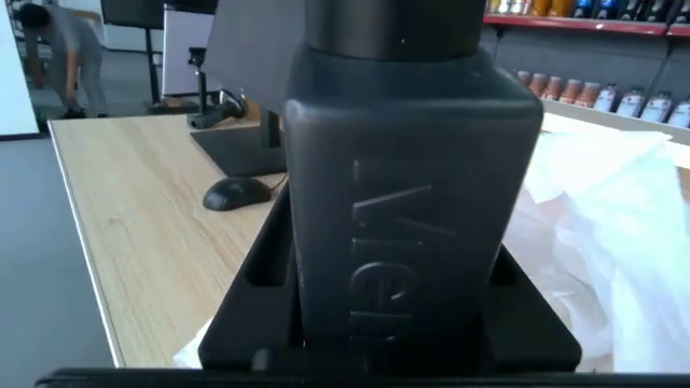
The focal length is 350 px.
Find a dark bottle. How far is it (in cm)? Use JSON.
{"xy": [408, 111], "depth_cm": 5.0}
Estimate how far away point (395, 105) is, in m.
0.050
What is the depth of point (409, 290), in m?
0.069
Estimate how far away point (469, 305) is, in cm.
7.2
